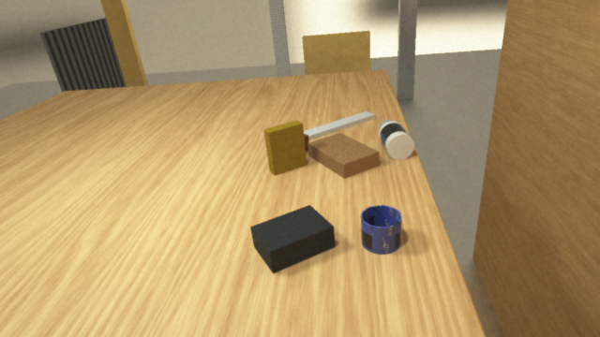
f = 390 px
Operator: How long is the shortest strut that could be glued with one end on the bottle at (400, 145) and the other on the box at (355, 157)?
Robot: 21 mm.
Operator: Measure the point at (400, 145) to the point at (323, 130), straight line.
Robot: 180 mm.
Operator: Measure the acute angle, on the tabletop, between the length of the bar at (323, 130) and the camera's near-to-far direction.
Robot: 61 degrees.
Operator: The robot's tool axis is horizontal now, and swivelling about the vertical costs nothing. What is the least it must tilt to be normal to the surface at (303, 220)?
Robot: 90 degrees.
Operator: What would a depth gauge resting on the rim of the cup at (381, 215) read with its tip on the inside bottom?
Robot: 30 mm.
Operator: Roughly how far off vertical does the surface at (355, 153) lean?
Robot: 89 degrees.
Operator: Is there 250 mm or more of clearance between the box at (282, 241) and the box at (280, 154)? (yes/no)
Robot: No.
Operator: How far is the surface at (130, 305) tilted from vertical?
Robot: 90 degrees.
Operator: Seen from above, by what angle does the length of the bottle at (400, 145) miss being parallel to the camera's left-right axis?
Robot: 88 degrees.
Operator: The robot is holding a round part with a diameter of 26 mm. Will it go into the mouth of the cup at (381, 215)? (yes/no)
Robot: Yes.
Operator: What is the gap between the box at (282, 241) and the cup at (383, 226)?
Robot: 32 mm.
